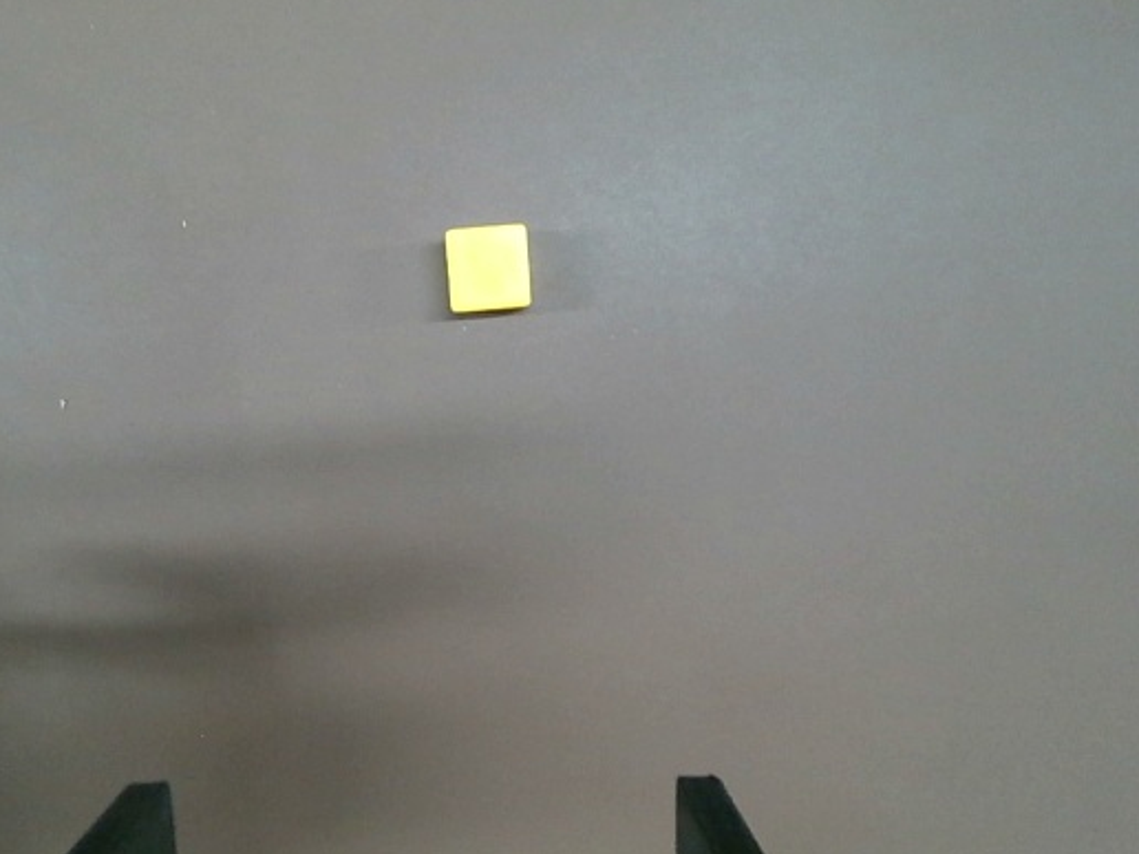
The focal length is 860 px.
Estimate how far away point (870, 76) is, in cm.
53.4
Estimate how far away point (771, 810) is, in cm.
63.5
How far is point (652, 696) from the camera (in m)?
0.623
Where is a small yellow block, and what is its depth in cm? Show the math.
Location: (488, 257)
Edges: (485, 225), (492, 309)
Span in the image = √((492 − 485)² + (309 − 225)²) = 84 px
Actual span ≈ 5.1 cm
Depth = focal length × actual span ÷ span in the image = 860 × 5.1 ÷ 84 = 52.2 cm
